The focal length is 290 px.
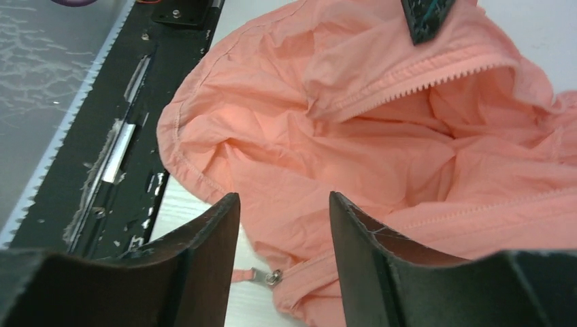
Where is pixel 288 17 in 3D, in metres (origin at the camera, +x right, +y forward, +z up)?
(0.001, 0.343, 0.172)

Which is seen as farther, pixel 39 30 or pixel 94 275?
pixel 39 30

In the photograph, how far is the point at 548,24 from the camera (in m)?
0.435

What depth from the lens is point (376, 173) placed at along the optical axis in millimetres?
284

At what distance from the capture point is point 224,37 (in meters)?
0.387

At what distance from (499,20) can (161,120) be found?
0.496 metres

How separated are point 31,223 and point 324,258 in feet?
0.877

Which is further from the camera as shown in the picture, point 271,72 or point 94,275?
point 271,72

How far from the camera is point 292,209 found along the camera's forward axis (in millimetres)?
261

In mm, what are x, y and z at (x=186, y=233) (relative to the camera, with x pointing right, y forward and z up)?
(-31, 91, -21)

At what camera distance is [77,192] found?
0.926ft

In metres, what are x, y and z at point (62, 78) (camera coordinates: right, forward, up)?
(-0.266, 0.344, 0.101)

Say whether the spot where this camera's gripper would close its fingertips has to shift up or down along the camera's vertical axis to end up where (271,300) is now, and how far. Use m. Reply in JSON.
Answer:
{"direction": "down", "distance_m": 0.100}

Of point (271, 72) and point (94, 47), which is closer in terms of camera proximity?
point (271, 72)

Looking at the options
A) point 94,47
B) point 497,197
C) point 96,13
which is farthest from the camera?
point 96,13

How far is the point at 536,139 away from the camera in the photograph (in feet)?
0.894

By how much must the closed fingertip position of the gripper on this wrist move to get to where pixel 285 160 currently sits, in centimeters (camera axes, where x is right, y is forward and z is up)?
(0.0, 14.7, 2.1)

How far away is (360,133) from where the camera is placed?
0.306m

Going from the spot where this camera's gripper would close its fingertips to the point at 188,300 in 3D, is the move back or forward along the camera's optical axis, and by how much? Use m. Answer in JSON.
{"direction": "back", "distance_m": 0.080}

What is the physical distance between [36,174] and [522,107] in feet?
1.641

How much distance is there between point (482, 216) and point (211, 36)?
36.9 cm

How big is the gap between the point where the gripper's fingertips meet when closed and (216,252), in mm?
59

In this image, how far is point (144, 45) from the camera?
37.3cm

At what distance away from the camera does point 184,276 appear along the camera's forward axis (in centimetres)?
6.7

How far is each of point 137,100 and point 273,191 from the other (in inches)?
7.82

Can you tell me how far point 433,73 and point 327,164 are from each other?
14.4 centimetres

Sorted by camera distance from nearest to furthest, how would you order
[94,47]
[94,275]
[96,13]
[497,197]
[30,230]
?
[94,275]
[497,197]
[30,230]
[94,47]
[96,13]
